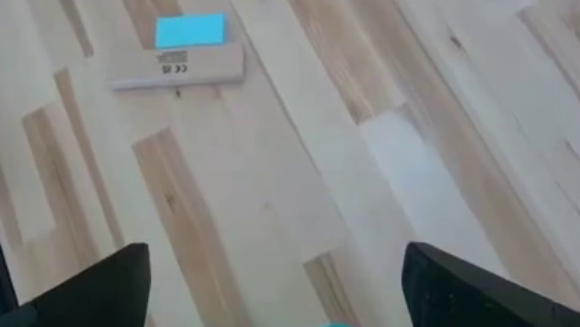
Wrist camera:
Prompt: Compute the depth of the surface at 321,30 in camera coordinates. Reply in plain English.
Response: Looks like 16.3 in.

Prompt: From the camera, how far is the surface at 429,91? Reply in plain English.
Response: It's about 15.5 in away.

Prompt: Which is the far one, the surface at 278,245 or the surface at 136,310? Reply in plain English.
Response: It would be the surface at 278,245.

